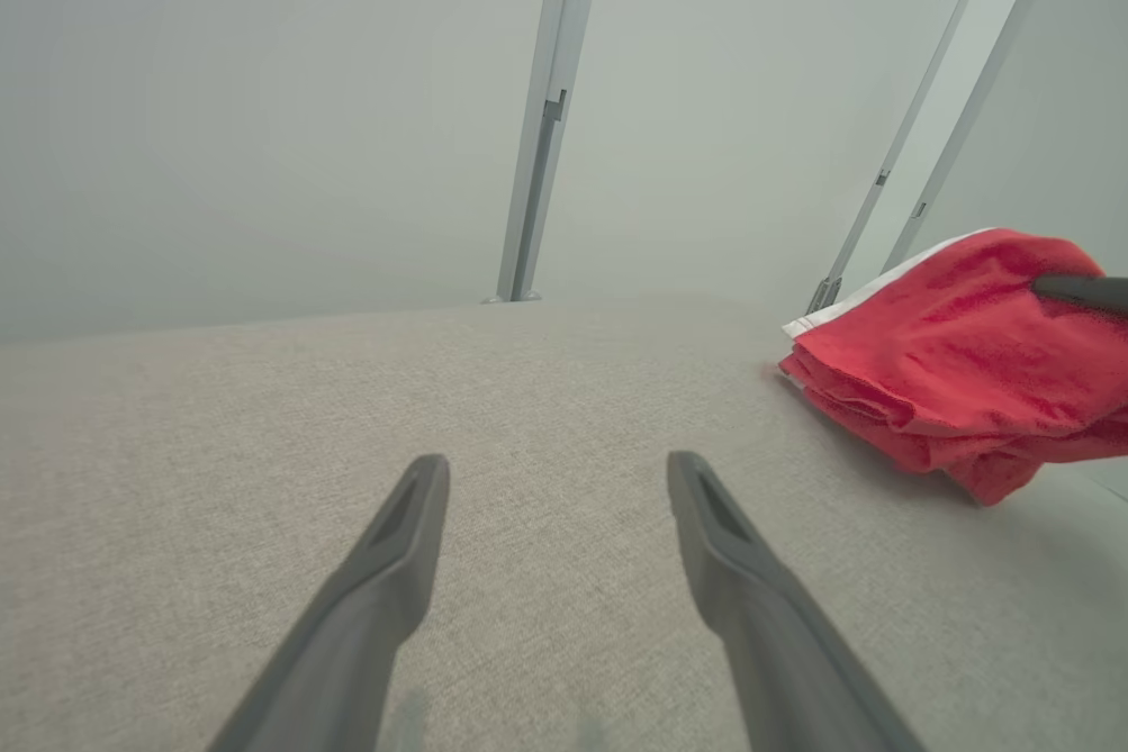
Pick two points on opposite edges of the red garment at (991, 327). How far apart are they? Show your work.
Physical span ~ 13.4 cm
Edges: (966, 239), (1033, 476)
Span in the image = sqrt((1033 - 966)**2 + (476 - 239)**2) = 246 px
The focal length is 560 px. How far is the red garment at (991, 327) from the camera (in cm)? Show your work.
Depth = focal length * physical span / span in the image = 560 * 13.4 / 246 = 30.5 cm
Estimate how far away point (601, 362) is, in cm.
34.9
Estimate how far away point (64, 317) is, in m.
0.461
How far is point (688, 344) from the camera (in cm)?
41.0
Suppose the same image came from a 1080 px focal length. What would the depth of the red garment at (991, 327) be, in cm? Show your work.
Depth = focal length * physical span / span in the image = 1080 * 13.4 / 246 = 58.8 cm
